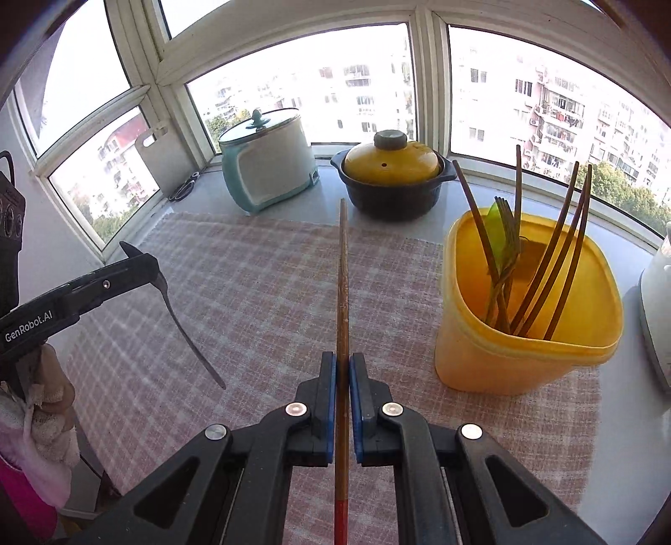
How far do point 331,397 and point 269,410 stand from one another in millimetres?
196

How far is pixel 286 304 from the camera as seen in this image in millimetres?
323

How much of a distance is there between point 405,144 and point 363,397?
354mm

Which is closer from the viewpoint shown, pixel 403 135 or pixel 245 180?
pixel 403 135

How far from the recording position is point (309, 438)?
6.9 cm

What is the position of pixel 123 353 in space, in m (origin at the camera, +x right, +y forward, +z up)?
(-0.374, 0.323, -0.107)

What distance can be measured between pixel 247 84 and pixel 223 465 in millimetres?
720

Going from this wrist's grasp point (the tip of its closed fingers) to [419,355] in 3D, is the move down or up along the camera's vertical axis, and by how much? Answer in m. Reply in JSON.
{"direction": "down", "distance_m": 0.030}

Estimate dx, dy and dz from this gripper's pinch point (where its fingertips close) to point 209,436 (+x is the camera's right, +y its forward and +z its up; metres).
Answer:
(-0.039, -0.068, -0.007)

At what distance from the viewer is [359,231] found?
14.85 inches

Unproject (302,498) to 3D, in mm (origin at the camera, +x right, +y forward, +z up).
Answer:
(-34, 187, -198)

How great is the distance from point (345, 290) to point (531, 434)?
9.52 inches

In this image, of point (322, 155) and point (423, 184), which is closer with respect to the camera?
point (423, 184)

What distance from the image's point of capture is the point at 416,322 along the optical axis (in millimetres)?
278

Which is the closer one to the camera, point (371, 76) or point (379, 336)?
point (379, 336)

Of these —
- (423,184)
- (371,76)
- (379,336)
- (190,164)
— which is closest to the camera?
(379,336)

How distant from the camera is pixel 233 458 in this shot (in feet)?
0.20

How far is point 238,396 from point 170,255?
1.163 feet

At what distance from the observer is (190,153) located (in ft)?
2.07

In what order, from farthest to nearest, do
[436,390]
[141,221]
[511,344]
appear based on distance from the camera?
[141,221] → [436,390] → [511,344]

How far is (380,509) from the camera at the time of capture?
0.17 meters

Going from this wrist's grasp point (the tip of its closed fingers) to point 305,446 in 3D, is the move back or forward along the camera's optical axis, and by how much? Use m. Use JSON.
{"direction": "back", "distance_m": 0.063}

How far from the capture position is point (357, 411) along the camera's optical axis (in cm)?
8.0

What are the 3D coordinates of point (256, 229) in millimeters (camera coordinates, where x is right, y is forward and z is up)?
(-143, 428, 110)

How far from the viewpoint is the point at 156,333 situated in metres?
0.33

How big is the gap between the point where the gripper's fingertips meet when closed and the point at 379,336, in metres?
0.15

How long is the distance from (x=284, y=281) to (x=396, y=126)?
40.1cm
